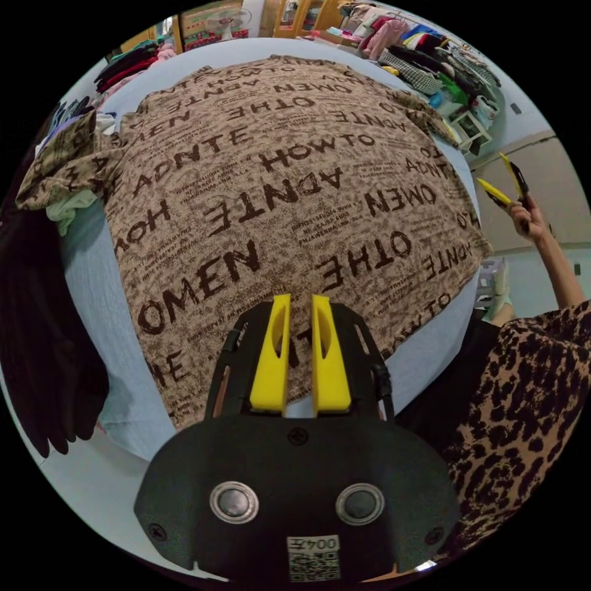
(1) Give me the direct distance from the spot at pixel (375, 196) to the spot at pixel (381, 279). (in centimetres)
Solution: 11.3 cm.
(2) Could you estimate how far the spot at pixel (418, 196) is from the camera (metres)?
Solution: 0.209 m.
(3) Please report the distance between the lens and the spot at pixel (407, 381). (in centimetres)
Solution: 23.2 cm.
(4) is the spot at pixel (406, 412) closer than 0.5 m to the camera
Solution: Yes.
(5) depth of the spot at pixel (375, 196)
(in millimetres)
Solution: 195 mm.
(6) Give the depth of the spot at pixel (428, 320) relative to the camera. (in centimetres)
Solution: 22.0 cm.
